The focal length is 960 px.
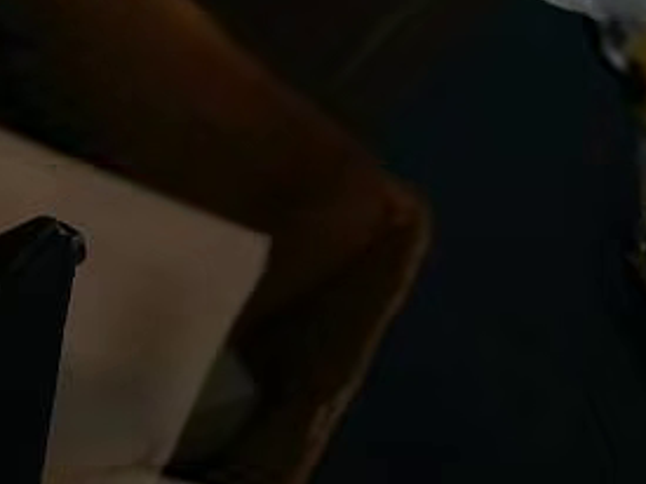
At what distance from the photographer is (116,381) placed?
386mm

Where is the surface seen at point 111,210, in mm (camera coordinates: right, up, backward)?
(-92, 14, -420)

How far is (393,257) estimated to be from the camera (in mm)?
467

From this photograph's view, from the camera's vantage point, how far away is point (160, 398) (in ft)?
1.274

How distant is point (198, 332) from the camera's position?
0.414m

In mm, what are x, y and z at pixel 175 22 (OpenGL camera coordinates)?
(-72, 107, -460)

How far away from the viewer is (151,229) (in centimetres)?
42.5

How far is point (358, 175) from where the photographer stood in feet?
1.569

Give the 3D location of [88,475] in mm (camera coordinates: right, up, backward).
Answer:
(-84, -83, -354)

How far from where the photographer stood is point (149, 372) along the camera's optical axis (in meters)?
0.394

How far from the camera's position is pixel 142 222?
0.424 meters

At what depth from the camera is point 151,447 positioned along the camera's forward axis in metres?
0.372
